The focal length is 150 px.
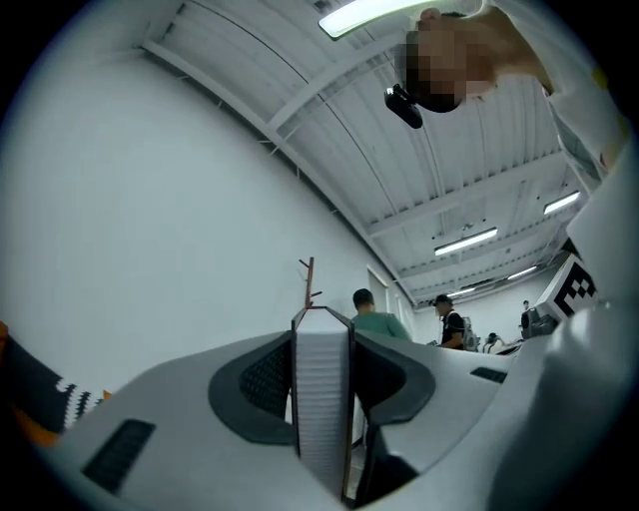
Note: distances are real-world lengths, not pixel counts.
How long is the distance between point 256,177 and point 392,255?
2.83m

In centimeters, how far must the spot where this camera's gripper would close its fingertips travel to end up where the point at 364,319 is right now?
130.3

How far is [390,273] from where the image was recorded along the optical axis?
351.7 centimetres

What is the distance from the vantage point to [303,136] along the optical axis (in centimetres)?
134.4

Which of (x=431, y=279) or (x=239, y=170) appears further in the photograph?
(x=431, y=279)

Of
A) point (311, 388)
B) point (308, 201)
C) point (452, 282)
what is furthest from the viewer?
point (452, 282)

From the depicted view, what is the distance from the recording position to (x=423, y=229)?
7.358ft

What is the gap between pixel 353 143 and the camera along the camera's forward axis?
1359 millimetres

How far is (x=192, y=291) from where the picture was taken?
56.6cm

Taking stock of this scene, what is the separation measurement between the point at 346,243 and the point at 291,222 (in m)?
1.00

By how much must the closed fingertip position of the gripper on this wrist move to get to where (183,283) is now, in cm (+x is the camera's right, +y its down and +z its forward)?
(-62.1, 7.3, 43.4)

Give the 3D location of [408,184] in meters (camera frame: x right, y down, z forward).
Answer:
(1.163, -0.927, 1.655)

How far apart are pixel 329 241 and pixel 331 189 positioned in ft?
2.04

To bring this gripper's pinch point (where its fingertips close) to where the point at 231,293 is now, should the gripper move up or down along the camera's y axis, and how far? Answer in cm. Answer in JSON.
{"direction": "down", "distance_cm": 14.4}

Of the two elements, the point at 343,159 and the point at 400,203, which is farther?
the point at 400,203

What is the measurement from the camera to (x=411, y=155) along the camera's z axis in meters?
1.35

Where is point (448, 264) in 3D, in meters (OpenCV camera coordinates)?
(2.896, 0.195, 2.726)

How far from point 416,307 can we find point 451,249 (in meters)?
3.31

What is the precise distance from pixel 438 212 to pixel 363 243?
51.89 inches

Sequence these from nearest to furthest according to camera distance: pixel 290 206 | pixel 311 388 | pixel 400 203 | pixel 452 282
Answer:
pixel 311 388
pixel 290 206
pixel 400 203
pixel 452 282

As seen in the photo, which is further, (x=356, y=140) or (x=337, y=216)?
(x=337, y=216)

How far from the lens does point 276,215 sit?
1149 mm

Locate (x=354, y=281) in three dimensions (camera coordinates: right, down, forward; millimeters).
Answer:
(464, 326, 1855)

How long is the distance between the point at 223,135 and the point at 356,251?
6.949 feet

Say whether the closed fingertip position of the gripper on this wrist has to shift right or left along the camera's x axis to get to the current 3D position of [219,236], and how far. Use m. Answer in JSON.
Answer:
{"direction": "left", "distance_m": 0.559}

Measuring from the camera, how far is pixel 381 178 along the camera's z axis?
1652 mm

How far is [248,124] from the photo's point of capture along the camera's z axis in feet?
3.85
